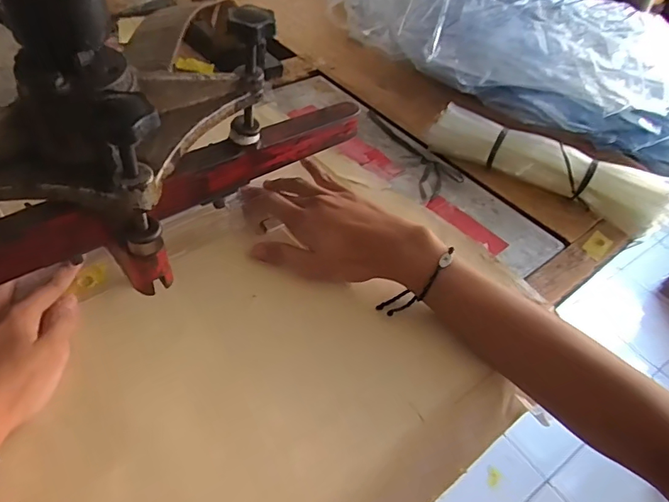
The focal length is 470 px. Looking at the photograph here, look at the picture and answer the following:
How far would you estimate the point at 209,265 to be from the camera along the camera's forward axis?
412mm

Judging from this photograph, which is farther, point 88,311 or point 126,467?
point 88,311

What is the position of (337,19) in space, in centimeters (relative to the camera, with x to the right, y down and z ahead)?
(0.5, -39.9, 81.0)

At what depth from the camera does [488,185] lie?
55.5cm

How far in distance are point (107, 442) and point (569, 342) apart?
34.2 cm

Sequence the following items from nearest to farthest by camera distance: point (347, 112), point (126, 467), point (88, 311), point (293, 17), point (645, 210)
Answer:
point (126, 467) < point (88, 311) < point (347, 112) < point (645, 210) < point (293, 17)

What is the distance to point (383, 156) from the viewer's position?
0.560 meters

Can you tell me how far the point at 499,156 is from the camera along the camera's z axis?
0.576 metres

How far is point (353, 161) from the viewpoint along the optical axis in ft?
1.773

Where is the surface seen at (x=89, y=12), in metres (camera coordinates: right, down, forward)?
(-0.123, -0.120, 0.227)

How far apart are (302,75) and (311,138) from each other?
29.7cm

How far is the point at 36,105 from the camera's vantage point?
0.811ft

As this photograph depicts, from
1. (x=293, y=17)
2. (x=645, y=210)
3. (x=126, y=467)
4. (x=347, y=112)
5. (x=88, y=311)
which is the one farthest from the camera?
(x=293, y=17)

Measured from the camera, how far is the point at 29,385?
28.8cm

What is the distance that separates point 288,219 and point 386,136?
23.1 cm

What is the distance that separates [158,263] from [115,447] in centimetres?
12.5

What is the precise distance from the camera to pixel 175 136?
0.291 meters

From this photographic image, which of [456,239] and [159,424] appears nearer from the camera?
[159,424]

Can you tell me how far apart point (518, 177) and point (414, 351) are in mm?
290

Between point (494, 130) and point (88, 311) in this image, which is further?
point (494, 130)

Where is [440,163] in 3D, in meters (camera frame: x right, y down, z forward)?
(0.122, -0.102, 0.558)

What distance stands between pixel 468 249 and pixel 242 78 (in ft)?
0.877

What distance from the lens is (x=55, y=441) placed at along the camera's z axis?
0.286m
